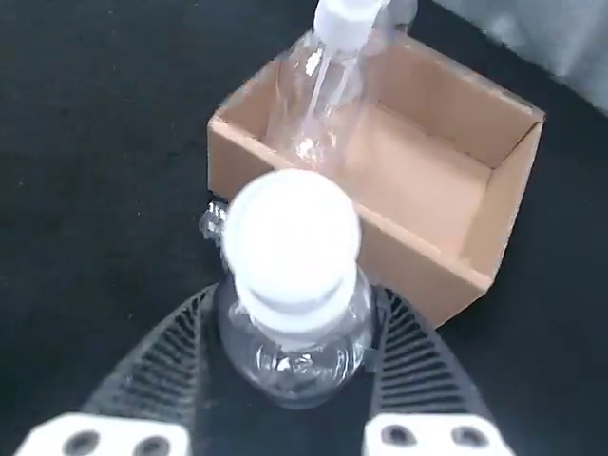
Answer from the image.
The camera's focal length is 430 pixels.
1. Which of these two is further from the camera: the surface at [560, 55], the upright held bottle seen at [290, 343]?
The surface at [560, 55] is the more distant one.
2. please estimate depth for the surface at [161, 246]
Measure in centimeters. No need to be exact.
About 23 cm.
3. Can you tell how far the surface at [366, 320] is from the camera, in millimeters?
Looks like 113 mm.
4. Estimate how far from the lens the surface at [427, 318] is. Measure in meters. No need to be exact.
Looks like 0.24 m.
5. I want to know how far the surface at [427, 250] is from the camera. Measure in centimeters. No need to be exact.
About 20 cm.
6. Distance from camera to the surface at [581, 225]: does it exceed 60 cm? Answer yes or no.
No.
